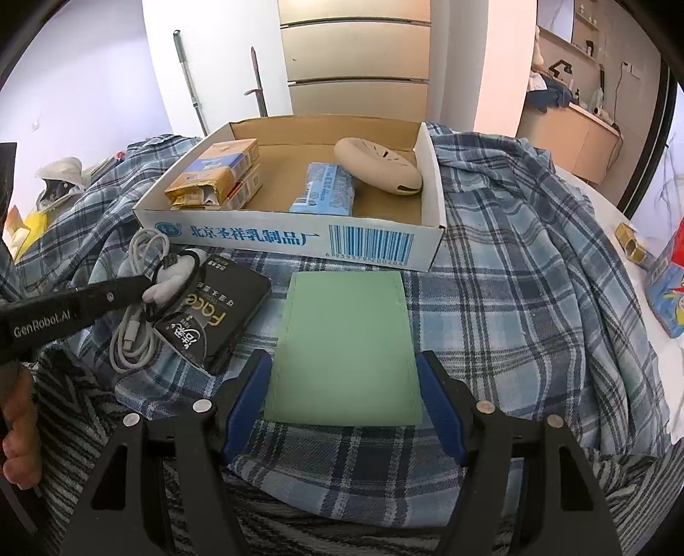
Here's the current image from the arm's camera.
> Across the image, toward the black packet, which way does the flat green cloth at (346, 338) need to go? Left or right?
left
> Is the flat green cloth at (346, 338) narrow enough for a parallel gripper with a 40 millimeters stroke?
no
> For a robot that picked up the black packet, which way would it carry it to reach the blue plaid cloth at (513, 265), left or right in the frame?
right
